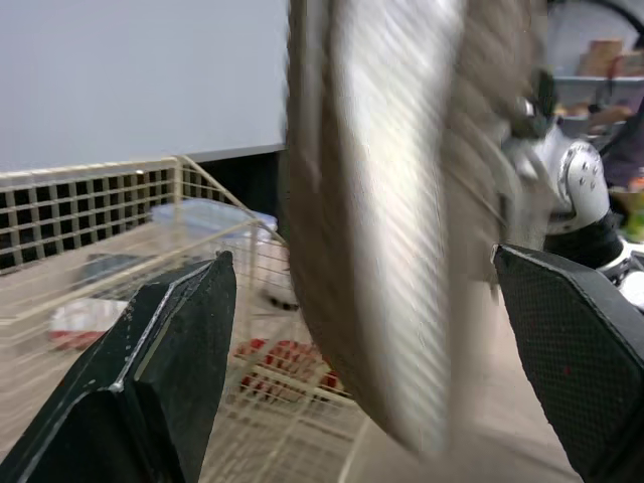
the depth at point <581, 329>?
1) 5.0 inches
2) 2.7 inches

2)

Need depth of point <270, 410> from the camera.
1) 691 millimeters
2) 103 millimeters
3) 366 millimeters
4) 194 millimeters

3)

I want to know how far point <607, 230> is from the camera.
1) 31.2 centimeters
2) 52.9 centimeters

1)

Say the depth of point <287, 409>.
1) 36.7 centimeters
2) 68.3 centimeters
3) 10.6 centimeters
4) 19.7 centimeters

1)

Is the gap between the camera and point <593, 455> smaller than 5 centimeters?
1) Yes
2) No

2)

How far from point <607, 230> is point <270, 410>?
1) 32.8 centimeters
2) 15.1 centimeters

1)

